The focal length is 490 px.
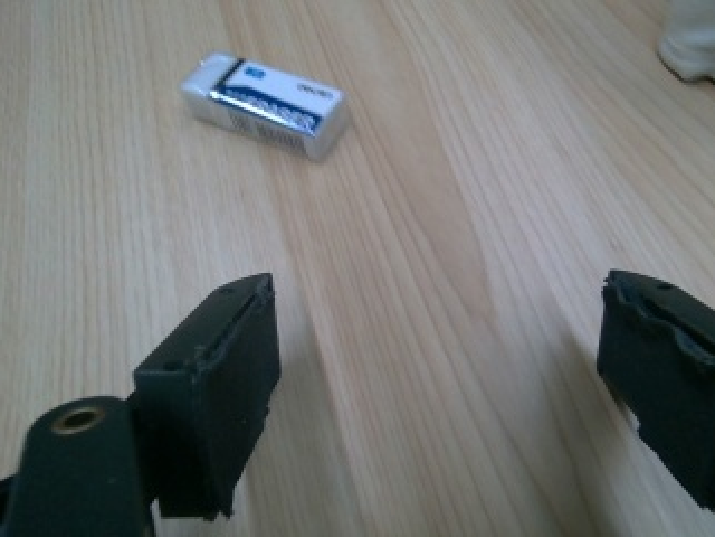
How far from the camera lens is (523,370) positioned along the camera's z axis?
0.331 feet

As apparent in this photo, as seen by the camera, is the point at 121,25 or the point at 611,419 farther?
the point at 121,25

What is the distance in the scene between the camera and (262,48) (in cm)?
15.9

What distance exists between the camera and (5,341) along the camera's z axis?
11.4cm

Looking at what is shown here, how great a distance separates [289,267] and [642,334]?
76mm

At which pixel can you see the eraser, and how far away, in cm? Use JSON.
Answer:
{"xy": [264, 106], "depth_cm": 12.8}

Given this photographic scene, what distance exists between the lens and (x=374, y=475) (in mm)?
93

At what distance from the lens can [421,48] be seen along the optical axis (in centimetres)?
15.4

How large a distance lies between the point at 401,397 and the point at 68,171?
108 millimetres

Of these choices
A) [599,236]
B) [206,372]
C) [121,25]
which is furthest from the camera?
[121,25]

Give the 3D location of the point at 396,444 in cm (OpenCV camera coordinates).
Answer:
(0.8, 3.5, 9.6)

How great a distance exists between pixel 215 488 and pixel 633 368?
65 mm

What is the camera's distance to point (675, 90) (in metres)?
0.14

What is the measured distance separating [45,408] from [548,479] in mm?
102

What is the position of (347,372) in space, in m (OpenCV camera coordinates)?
(-0.002, 0.022, 0.104)

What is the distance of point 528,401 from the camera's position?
0.10 meters

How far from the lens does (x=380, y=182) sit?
128mm

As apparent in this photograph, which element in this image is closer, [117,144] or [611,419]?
[611,419]
